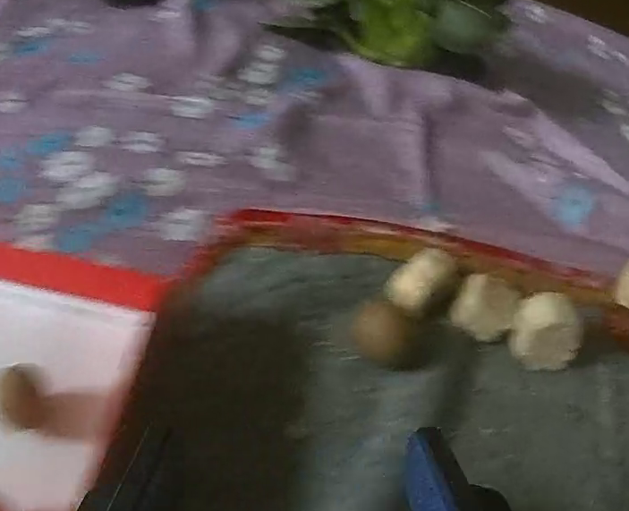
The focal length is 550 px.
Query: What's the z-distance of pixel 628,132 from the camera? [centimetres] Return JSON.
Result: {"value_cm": 39.4}
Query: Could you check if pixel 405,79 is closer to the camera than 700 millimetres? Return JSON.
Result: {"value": true}
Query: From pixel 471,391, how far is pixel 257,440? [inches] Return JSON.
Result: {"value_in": 3.4}
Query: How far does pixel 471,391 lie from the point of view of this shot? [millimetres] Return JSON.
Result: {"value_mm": 204}
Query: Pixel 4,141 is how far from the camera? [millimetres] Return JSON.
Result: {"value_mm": 283}
